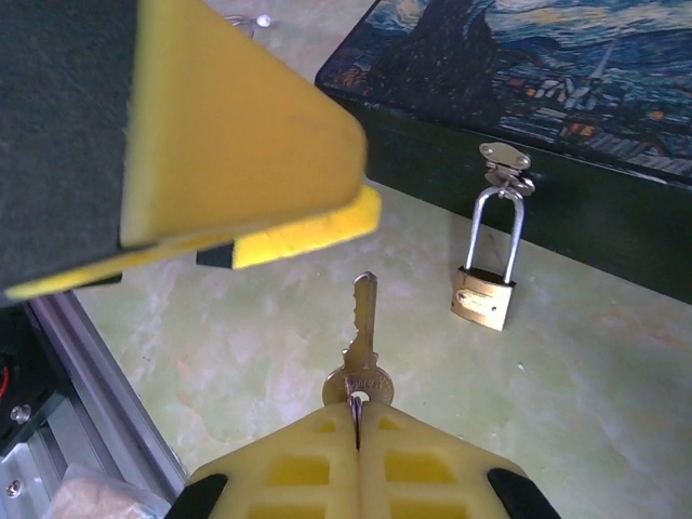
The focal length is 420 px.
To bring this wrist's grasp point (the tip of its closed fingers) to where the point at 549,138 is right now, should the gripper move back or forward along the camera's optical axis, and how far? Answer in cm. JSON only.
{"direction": "forward", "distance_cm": 7.4}

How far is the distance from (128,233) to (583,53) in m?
0.200

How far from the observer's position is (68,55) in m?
0.050

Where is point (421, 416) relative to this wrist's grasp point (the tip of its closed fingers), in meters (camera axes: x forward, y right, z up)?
(0.128, 0.036, -0.046)

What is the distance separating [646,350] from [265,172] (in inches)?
8.33

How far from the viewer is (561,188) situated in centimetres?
17.9

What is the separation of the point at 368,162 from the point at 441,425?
16.4 cm

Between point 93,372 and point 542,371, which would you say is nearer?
point 542,371

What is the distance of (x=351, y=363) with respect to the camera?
0.099m

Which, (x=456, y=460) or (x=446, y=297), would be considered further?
(x=446, y=297)

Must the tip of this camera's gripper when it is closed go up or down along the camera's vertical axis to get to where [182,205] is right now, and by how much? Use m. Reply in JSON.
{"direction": "up", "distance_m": 0.043}

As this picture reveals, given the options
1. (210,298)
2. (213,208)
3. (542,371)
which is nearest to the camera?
(213,208)

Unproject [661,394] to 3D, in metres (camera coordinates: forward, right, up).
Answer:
(0.187, 0.140, -0.060)

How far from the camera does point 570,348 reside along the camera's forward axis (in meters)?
0.209

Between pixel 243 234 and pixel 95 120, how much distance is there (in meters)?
0.024

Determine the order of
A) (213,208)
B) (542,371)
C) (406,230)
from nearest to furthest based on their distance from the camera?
(213,208), (542,371), (406,230)

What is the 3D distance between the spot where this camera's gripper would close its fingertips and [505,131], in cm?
13.9

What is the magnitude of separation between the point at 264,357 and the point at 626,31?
0.831 feet

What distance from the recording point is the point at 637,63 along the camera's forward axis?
16.8 cm

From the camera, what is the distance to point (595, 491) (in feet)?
0.593

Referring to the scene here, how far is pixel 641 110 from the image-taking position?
6.21 inches

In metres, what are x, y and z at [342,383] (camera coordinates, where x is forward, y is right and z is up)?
(0.097, -0.002, -0.028)

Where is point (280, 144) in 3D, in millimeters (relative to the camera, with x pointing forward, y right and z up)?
(62, -10, 17)

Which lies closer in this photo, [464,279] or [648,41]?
[648,41]

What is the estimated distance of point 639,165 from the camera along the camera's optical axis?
0.488ft

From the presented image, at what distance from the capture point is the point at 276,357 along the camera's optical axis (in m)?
0.268

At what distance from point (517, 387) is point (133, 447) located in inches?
9.68
